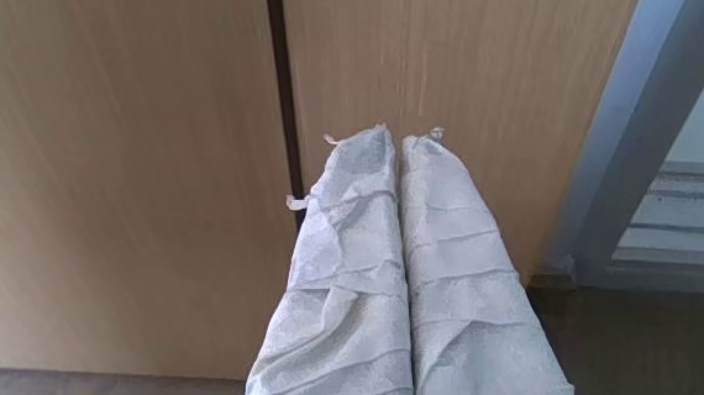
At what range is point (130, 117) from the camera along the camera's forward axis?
42.5 cm

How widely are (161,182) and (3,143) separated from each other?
0.092 meters

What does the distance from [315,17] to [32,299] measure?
1.268 ft

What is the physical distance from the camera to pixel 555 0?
348 millimetres

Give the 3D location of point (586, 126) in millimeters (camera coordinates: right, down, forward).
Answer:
(119, -36, 417)

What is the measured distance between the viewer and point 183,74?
0.393 m

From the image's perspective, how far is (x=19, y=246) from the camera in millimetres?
550

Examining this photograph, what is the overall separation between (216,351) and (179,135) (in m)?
0.308

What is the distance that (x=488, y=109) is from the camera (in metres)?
0.411

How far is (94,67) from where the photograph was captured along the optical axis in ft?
1.286

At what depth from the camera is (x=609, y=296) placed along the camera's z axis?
2.684 feet

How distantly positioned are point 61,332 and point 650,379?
21.36 inches

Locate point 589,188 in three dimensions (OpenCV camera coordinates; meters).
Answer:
(0.193, -0.007, 0.663)

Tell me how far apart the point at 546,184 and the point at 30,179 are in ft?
1.004

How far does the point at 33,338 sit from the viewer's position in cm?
69.0

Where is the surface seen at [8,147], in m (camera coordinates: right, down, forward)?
(-0.198, -0.028, 0.451)

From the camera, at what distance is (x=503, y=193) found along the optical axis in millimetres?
477
